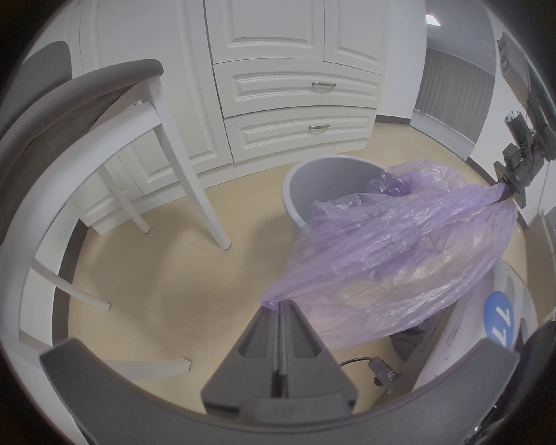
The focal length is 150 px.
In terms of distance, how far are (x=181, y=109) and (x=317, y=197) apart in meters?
0.493

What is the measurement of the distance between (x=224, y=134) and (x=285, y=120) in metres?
0.244

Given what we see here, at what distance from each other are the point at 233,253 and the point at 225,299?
12.9 cm

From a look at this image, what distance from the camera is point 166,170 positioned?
18.50 inches

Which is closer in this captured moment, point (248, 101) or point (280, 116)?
point (248, 101)

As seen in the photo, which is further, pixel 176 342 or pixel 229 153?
pixel 229 153

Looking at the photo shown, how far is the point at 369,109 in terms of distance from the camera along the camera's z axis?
0.582m

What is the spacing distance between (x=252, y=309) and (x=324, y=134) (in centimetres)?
74.6

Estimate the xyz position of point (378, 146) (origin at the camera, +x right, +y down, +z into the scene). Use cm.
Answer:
(71.2, -54.3, 86.7)

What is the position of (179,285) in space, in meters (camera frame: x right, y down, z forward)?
(-0.274, 0.173, 0.353)

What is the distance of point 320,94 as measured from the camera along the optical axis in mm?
471

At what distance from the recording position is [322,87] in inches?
17.78

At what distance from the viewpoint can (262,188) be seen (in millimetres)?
590

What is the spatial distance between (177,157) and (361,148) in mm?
969

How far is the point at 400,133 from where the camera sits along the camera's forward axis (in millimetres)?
1155

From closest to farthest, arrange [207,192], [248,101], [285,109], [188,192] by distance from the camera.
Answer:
[188,192] < [248,101] < [285,109] < [207,192]

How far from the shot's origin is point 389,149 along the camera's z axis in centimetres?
84.0

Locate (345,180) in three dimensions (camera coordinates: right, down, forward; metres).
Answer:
(0.142, -0.088, 0.293)

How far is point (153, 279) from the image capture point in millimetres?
360

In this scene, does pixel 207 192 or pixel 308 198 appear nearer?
pixel 308 198

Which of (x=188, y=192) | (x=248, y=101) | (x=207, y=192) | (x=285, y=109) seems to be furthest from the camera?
(x=207, y=192)

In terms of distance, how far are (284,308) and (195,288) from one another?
374 millimetres

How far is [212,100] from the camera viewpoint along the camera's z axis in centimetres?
37.3
